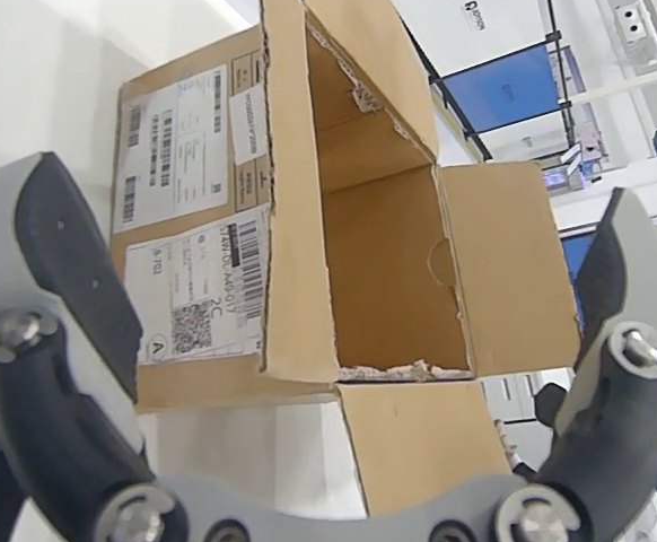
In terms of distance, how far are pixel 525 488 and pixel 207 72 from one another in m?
0.34

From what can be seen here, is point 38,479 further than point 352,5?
No

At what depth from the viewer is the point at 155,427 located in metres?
0.40

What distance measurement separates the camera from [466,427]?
1.447ft

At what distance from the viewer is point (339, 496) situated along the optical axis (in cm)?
61.4

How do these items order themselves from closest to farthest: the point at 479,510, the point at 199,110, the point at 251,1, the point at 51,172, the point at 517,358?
the point at 479,510, the point at 51,172, the point at 199,110, the point at 517,358, the point at 251,1

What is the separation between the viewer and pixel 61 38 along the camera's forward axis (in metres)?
0.35

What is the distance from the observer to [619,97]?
5.89 metres

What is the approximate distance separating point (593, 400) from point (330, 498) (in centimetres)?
55.8

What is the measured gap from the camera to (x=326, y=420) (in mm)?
620

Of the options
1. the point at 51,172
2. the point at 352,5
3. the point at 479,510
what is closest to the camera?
the point at 479,510

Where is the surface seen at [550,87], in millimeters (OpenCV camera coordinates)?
(1821, -1481, 4182)

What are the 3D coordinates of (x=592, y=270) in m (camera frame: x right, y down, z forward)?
(0.053, 0.000, 0.108)

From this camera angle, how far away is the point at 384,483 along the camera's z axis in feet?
0.96

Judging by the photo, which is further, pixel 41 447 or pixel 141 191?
pixel 141 191

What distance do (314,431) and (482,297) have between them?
0.22 m

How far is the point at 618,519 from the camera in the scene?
0.07 metres

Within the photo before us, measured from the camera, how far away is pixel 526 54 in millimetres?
3766

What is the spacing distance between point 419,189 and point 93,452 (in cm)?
55.8

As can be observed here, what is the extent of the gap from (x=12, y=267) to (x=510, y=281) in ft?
1.83

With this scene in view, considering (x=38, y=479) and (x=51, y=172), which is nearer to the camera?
(x=38, y=479)

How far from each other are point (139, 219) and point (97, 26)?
0.524ft

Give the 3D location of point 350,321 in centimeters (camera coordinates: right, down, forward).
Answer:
(2.6, 5.5, 62.7)
